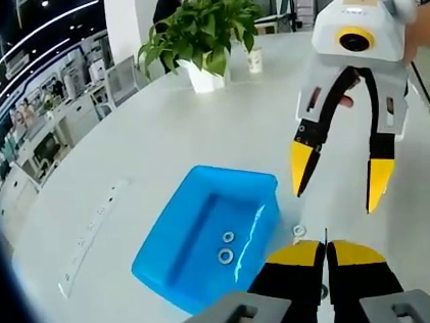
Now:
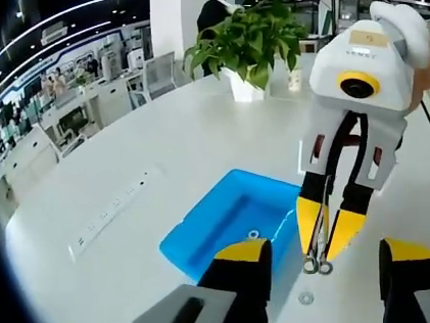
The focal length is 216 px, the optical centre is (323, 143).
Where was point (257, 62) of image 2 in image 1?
[212, 48]
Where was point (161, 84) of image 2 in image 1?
[125, 91]
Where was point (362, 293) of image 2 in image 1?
hidden
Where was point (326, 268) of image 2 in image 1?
hidden
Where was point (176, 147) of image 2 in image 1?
[140, 153]
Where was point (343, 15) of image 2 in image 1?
out of view
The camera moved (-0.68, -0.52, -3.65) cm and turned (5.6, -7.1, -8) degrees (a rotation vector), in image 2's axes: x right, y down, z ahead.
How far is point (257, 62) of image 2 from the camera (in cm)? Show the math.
In image 1: (212, 48)
Lens distortion: too large to triangulate
Depth ≈ 57.2 cm
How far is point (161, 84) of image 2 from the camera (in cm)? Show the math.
In image 1: (125, 91)
Lens distortion: too large to triangulate
Depth ≈ 190.5 cm
